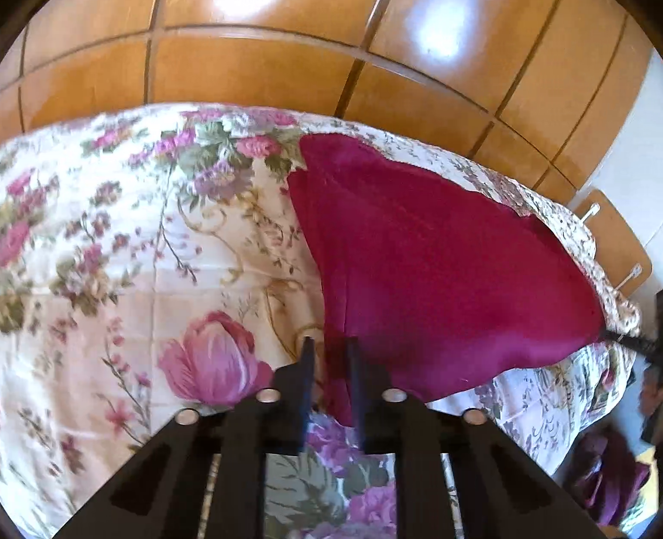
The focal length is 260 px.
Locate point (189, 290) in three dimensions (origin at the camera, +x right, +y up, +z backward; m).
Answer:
(-0.086, -0.012, -0.145)

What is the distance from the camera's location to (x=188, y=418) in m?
0.062

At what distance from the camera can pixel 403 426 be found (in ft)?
0.206

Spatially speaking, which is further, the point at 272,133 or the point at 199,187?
the point at 272,133

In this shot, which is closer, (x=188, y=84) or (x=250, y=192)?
(x=250, y=192)

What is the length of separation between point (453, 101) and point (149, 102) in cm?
62.5

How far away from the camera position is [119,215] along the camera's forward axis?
159mm

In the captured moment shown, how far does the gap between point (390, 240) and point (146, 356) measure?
169mm

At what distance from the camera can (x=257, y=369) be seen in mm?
128

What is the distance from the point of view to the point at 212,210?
0.195 m

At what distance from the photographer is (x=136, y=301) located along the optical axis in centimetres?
12.6

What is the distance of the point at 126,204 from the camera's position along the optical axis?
16.8 centimetres

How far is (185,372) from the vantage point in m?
0.113

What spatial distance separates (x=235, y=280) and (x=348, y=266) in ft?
0.235

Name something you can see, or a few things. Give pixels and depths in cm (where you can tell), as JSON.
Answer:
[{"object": "floral bedspread", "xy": [159, 251], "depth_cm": 15.4}, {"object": "crimson cloth", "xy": [438, 273]}]

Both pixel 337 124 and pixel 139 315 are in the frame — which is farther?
pixel 337 124

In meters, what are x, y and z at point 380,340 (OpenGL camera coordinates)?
(0.027, -0.038, -0.139)

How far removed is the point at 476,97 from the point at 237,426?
0.695m
